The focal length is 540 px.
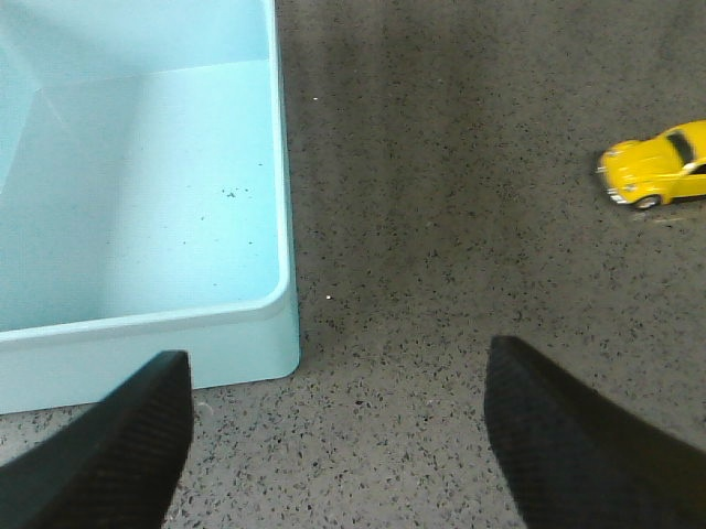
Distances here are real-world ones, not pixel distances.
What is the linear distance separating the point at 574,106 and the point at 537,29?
0.10m

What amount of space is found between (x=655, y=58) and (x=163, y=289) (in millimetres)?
427

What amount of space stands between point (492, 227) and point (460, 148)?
0.08 meters

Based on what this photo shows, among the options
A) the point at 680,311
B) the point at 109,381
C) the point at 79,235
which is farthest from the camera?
the point at 79,235

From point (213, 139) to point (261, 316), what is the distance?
9.35 inches

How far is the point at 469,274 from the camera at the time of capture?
1.134 ft

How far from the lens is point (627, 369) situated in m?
0.30

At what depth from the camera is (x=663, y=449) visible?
0.235 feet

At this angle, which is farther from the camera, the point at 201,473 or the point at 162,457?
the point at 201,473

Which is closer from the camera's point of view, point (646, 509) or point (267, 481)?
point (646, 509)

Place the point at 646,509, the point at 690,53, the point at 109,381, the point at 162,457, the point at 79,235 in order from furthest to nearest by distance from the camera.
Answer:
the point at 690,53, the point at 79,235, the point at 109,381, the point at 162,457, the point at 646,509

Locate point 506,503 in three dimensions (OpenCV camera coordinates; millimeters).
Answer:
(75, 130, 269)

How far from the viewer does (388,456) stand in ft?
0.94

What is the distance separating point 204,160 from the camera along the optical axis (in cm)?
41.6

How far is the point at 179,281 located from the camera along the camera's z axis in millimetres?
354

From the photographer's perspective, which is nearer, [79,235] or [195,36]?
[79,235]

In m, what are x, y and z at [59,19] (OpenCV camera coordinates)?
(-0.235, -0.176, 0.435)

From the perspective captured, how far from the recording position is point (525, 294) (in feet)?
1.10

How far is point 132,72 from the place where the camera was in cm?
48.0

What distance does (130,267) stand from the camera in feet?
1.19

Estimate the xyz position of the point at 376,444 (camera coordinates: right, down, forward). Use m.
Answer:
(0.012, 0.109, 0.289)

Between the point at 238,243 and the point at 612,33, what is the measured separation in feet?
1.21

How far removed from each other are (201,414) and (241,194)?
15.9 centimetres
